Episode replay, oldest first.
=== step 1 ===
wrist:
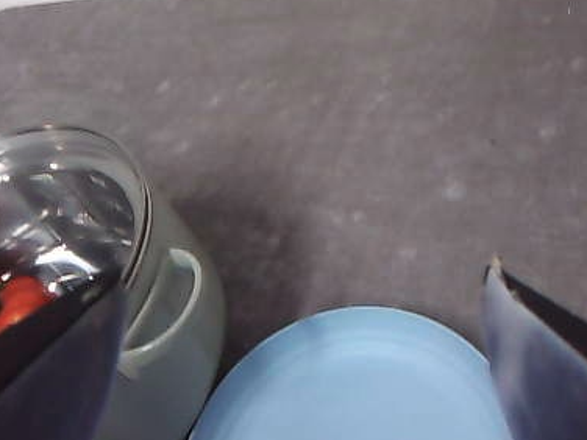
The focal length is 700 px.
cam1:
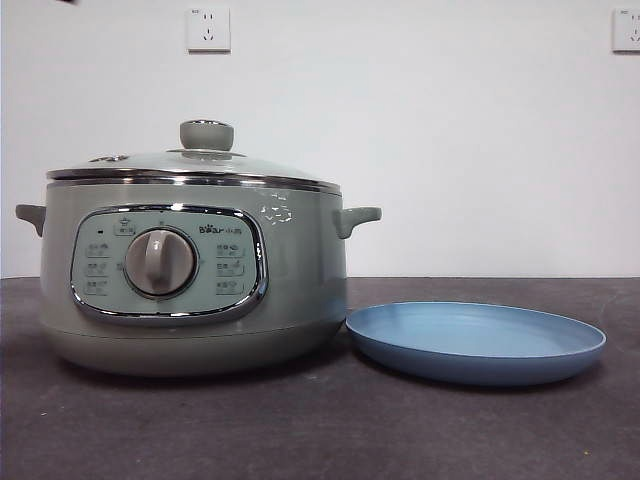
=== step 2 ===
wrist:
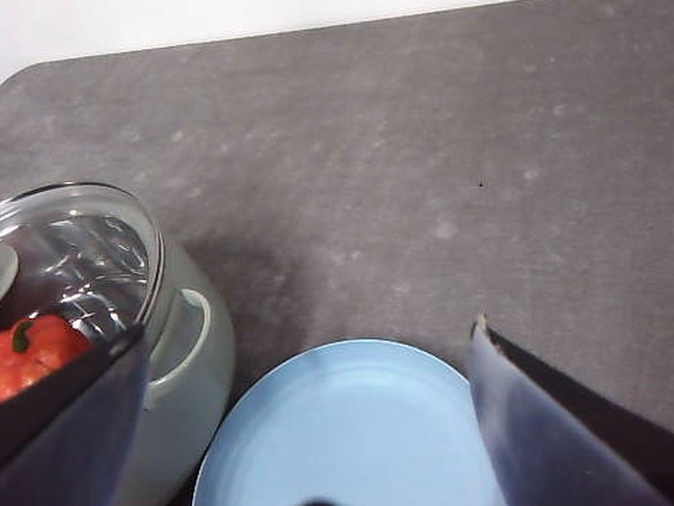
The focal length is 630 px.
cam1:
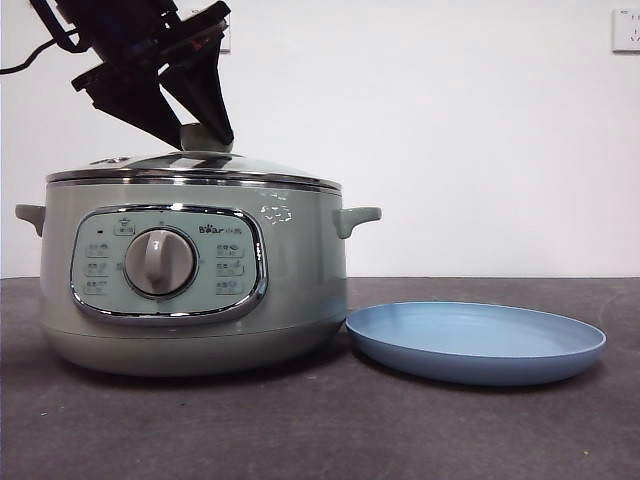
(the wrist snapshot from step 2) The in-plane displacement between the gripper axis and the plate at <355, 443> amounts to 1.2 inches right and 8.6 inches down.
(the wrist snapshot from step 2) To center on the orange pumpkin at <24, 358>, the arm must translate left.
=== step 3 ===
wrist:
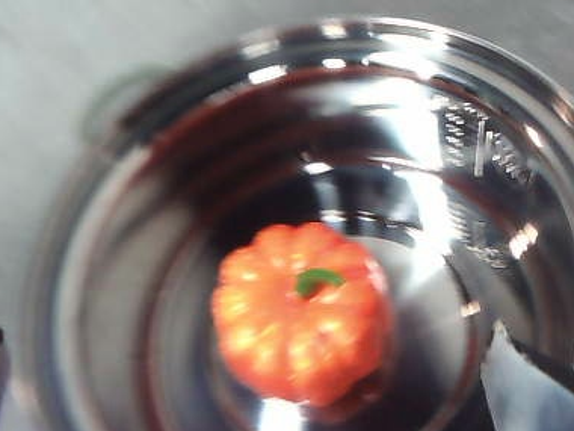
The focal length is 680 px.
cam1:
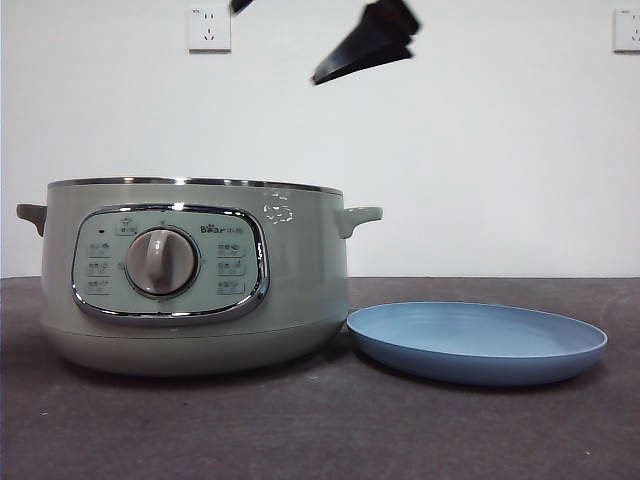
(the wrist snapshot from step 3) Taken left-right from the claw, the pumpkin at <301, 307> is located 0.9 inches right.
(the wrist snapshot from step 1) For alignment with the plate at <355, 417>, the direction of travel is right.
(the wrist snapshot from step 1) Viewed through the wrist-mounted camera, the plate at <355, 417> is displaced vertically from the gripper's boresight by 9.3 inches down.
